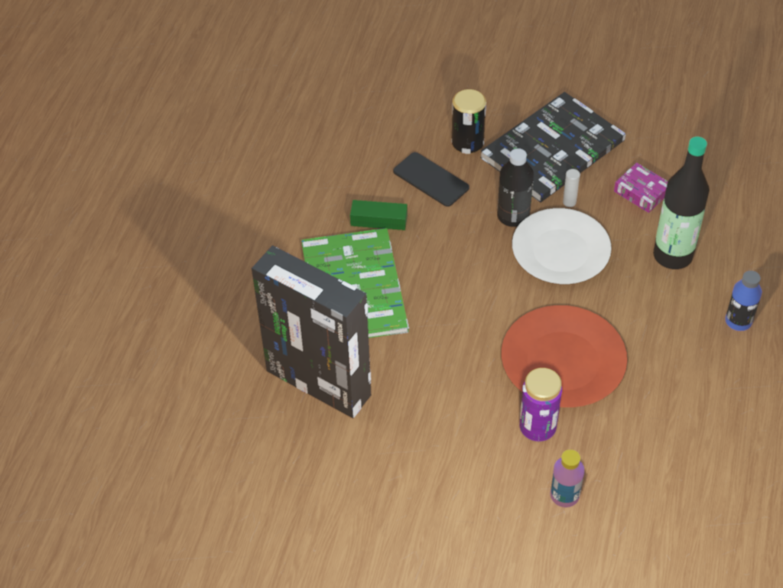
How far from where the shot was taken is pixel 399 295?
8.524ft

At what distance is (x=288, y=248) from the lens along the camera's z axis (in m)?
2.690

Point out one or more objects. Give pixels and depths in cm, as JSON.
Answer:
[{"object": "can", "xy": [468, 121], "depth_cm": 275.8}, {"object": "box", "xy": [313, 330], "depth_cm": 230.7}]

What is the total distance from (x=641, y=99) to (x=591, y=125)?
0.147 metres

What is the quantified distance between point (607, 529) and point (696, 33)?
4.079 ft

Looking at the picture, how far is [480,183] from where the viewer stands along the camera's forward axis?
9.140 feet

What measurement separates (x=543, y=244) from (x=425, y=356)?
13.52 inches

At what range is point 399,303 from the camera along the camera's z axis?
2.587 metres

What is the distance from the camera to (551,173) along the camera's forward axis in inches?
109.16

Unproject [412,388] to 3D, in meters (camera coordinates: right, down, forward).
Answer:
(0.037, 0.167, 2.486)

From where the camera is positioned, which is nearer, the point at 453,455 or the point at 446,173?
the point at 453,455

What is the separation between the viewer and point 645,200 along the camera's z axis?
2714 mm

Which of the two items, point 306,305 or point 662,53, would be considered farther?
point 662,53

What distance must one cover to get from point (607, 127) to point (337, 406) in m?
0.853

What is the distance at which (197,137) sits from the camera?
2876mm

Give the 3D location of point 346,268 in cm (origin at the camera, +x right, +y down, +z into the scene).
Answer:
(-8.6, -4.8, 264.1)

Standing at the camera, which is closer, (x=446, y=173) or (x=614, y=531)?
(x=614, y=531)

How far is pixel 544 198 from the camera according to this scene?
275.3 cm
